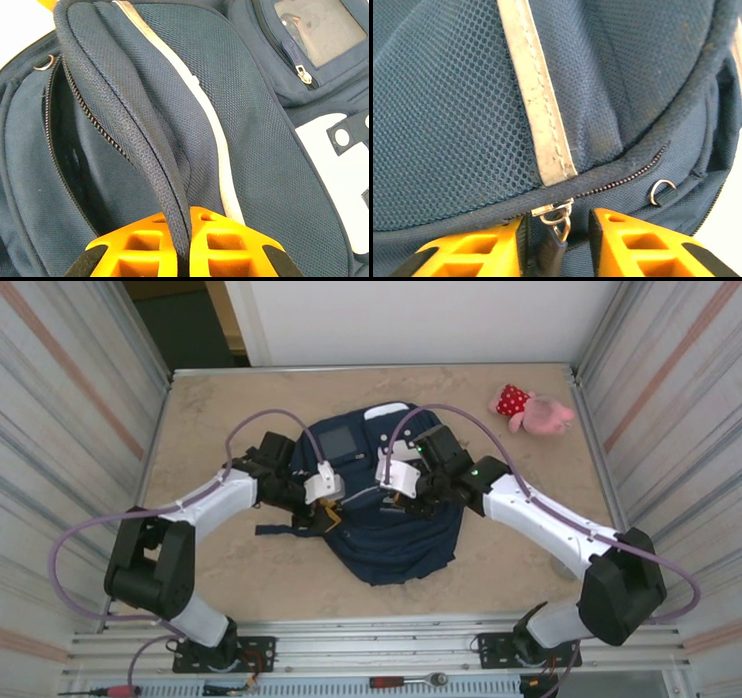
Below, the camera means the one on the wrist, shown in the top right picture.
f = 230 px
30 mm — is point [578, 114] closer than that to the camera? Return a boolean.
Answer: false
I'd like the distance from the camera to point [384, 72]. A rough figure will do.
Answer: Looking through the camera, point [384, 72] is about 79 mm away.
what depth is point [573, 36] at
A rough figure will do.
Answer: The depth of point [573, 36] is 69 mm.
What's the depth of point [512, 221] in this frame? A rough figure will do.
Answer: The z-distance from the camera to point [512, 221] is 79 mm.
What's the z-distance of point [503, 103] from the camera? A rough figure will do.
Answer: In this image, the depth of point [503, 103] is roughly 66 mm.
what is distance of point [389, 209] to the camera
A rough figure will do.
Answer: Point [389, 209] lies at roughly 71 mm from the camera.
